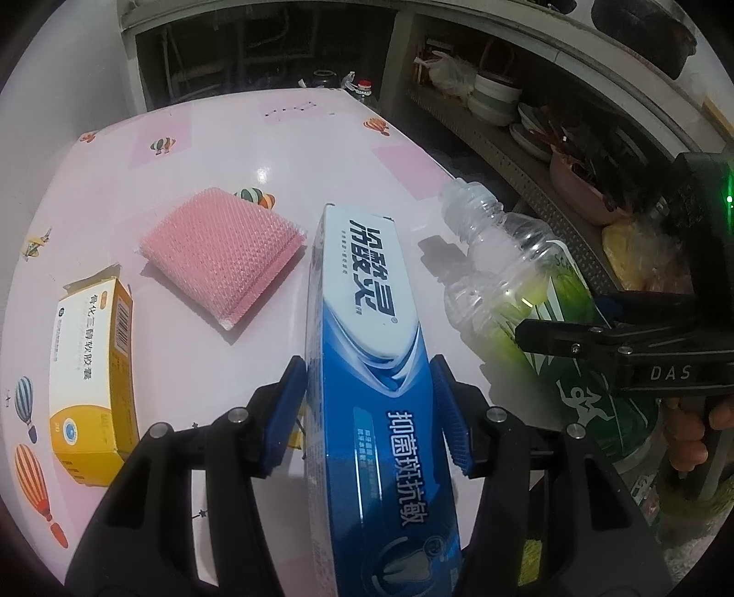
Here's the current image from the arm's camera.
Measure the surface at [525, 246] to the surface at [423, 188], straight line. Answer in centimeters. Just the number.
15.2

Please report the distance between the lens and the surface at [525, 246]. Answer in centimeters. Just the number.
14.6

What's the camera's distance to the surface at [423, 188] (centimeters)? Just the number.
27.1

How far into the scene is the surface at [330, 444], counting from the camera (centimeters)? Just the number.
8.0

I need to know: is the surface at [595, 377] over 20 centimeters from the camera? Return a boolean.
False

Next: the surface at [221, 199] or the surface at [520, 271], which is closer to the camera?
surface at [520, 271]

